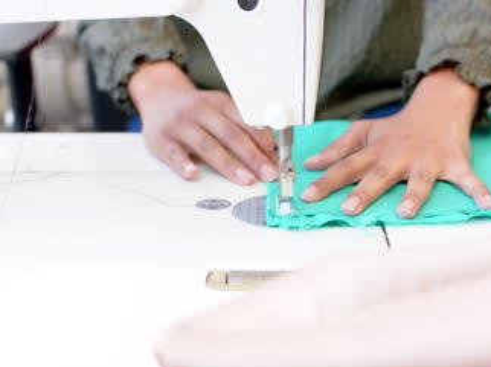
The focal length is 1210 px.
- longest extent of the metal machine part at (285, 172): 7.2 cm
- the metal machine part at (285, 172) aperture needed: 1.3 cm
- the metal machine part at (285, 172) z distance from camera: 101.8 cm
